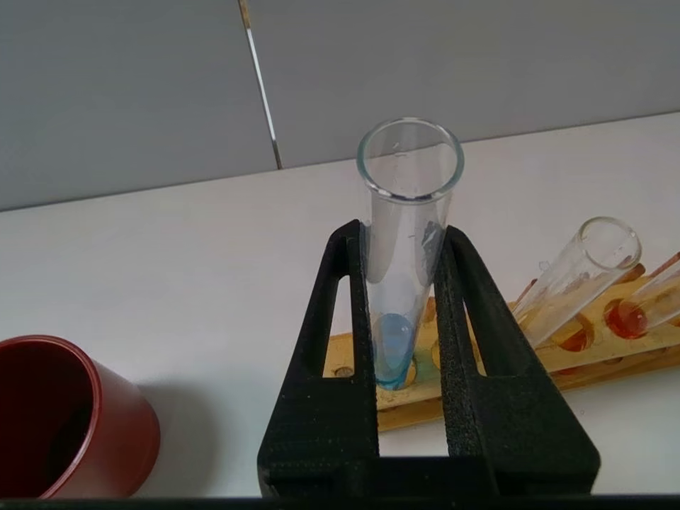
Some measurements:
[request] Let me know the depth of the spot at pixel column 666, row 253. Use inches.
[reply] The depth is 13.2 inches.
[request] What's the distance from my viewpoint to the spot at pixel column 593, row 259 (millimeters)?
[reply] 134 millimeters or so.
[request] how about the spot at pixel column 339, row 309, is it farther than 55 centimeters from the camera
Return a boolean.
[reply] false
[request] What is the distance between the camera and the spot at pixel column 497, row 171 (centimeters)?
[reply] 38.3 centimeters from the camera.
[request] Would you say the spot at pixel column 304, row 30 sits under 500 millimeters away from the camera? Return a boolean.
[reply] true
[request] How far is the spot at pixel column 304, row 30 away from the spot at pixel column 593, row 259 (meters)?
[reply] Estimated: 0.230 meters.
